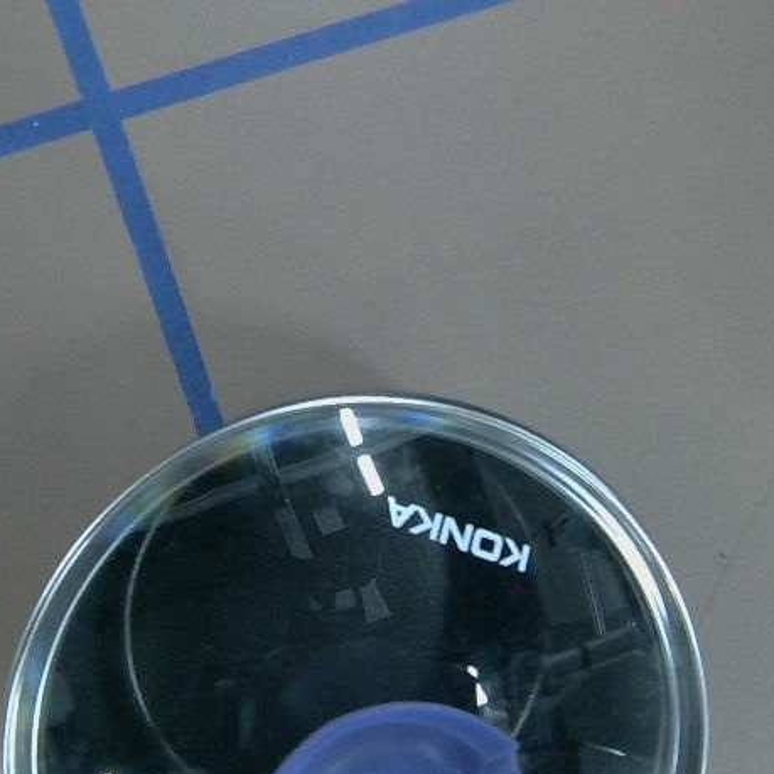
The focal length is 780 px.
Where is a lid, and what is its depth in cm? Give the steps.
Position in the image: (280, 639)
Edge pixels: (41, 602), (680, 602)
Size in pixels = 680 - 41 = 639 px
True size ~ 17.1 cm
Depth = focal length * true size / size in pixels = 780 * 17.1 / 639 = 20.9 cm
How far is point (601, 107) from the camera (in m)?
0.28
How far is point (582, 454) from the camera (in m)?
0.29
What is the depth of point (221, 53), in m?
0.27
